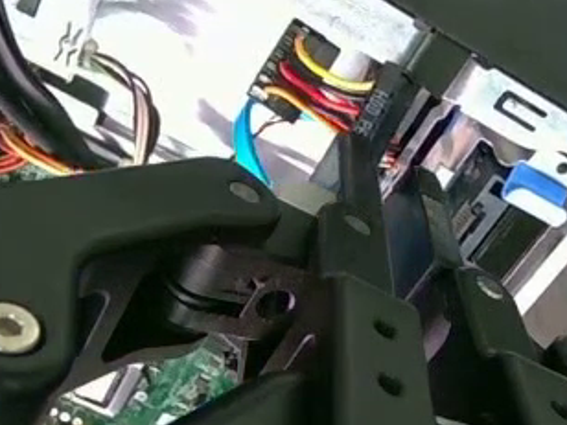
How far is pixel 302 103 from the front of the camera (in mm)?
178

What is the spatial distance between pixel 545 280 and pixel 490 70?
6.9cm

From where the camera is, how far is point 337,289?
0.324ft

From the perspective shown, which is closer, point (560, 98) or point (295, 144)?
point (560, 98)

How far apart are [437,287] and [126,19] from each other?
0.242 meters

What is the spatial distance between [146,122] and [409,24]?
0.513 ft

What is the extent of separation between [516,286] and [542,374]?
104 millimetres

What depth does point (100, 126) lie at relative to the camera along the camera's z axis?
0.348 metres

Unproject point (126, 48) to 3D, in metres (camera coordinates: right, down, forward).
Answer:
(-0.071, -0.074, 0.338)

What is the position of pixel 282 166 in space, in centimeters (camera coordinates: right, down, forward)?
(0.0, -2.2, 35.7)

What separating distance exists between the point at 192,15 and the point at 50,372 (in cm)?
27.7

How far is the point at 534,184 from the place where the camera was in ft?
0.588

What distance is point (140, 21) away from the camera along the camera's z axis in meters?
0.331

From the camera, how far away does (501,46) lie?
152 mm

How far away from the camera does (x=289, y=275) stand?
12.0 centimetres

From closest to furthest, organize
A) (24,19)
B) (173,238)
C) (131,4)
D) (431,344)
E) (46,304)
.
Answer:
1. (46,304)
2. (173,238)
3. (431,344)
4. (24,19)
5. (131,4)

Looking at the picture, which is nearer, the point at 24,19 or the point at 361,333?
the point at 361,333

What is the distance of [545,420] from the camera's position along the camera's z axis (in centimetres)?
9.0

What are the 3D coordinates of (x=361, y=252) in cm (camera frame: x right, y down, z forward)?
(1.3, 0.7, 12.0)

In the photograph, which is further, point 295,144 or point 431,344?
point 295,144

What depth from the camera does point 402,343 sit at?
0.304ft

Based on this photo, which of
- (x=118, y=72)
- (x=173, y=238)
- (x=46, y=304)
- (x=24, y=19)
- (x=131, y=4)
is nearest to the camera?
(x=46, y=304)
